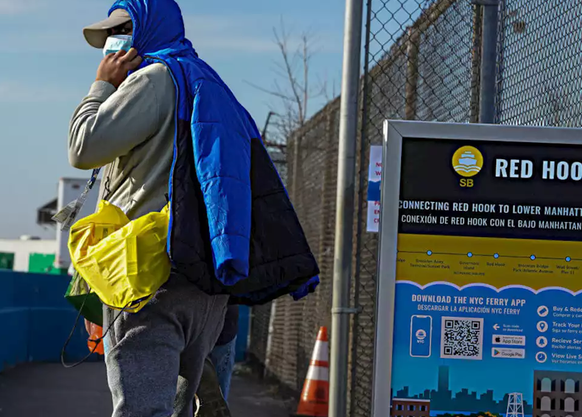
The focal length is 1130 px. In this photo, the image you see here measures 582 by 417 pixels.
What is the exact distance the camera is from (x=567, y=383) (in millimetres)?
4188

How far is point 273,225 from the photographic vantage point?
373 cm

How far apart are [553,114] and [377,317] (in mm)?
1621

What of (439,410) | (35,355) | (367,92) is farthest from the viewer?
(35,355)

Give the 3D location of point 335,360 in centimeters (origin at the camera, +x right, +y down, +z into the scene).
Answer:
(20, 68, 503)

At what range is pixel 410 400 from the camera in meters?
4.19

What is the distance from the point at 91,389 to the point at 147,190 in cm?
797

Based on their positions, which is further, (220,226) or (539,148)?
(539,148)

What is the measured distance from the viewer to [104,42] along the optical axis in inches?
156

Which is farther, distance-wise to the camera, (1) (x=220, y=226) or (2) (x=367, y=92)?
(2) (x=367, y=92)

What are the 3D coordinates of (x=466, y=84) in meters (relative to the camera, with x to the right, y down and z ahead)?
(0.90, -0.64, 5.86)

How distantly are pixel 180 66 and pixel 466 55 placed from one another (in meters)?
2.46

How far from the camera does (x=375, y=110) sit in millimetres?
9296

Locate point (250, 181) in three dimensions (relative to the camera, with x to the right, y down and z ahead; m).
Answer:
(-0.13, -0.09, 3.74)

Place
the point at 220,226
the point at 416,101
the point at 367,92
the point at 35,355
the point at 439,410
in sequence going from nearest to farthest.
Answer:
the point at 220,226
the point at 439,410
the point at 367,92
the point at 416,101
the point at 35,355

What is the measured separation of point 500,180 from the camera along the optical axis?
14.1ft

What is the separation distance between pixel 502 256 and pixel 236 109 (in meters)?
1.19

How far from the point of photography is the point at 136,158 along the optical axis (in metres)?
3.75

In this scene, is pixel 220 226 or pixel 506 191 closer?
pixel 220 226

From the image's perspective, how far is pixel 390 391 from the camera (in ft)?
13.7

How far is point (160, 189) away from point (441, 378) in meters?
1.29

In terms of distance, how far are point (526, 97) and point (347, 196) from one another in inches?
45.0

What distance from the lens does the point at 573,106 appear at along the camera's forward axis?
202 inches
